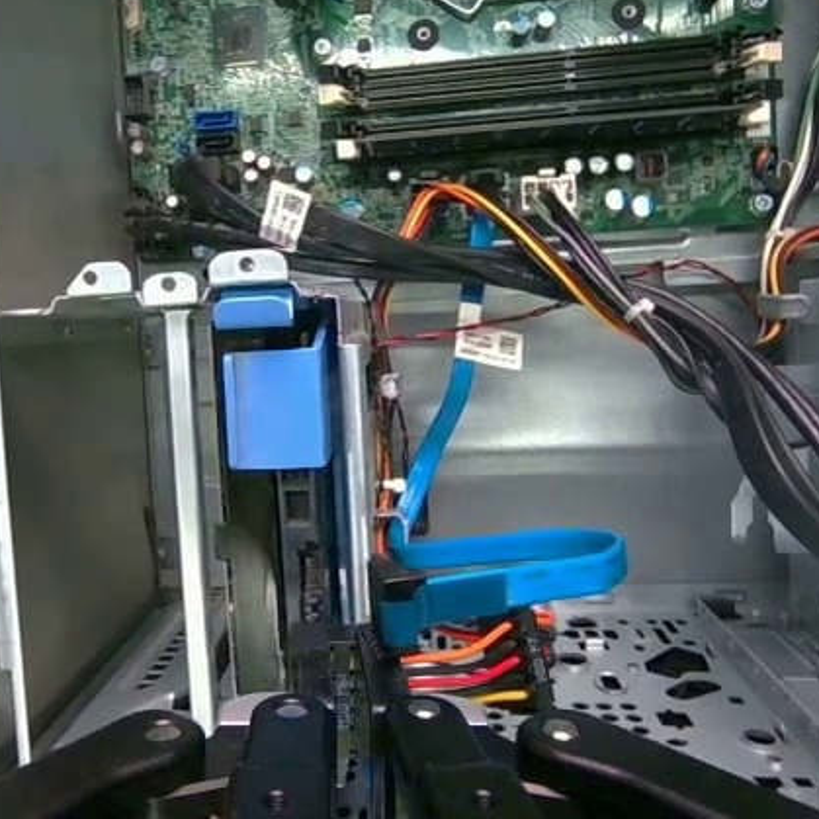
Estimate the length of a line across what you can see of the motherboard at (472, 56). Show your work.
True span ~ 24.0 cm
Endpoints: (126, 56), (778, 56)
Span in the image = 778 - 126 = 652 px
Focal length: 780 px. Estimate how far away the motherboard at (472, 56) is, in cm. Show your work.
Depth = focal length * true span / span in the image = 780 * 24.0 / 652 = 28.7 cm
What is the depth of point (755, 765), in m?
0.20
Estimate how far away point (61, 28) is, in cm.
25.4
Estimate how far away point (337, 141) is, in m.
0.28
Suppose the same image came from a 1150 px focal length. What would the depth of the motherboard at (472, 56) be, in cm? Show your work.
Depth = focal length * true span / span in the image = 1150 * 24.0 / 652 = 42.3 cm
